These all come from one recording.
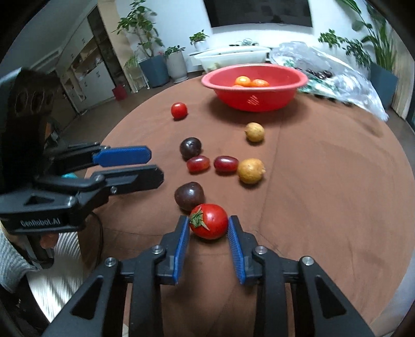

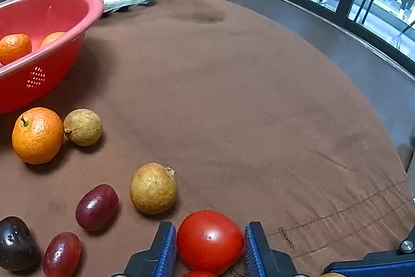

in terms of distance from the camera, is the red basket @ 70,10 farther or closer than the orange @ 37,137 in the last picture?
farther

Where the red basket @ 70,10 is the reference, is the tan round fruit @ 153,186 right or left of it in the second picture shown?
right

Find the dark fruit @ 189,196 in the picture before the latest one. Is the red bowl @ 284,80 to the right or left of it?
right

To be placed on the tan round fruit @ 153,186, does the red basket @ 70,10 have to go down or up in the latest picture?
down

